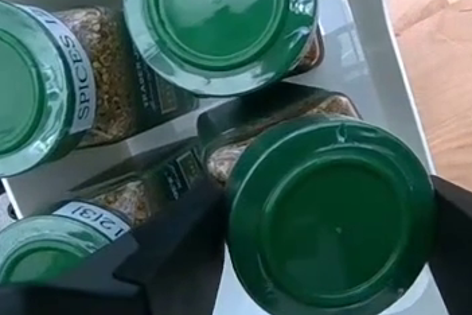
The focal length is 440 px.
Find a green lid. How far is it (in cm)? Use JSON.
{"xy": [246, 229], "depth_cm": 8.7}
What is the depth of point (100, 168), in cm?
16.8
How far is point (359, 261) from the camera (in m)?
0.09
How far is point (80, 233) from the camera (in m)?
0.11
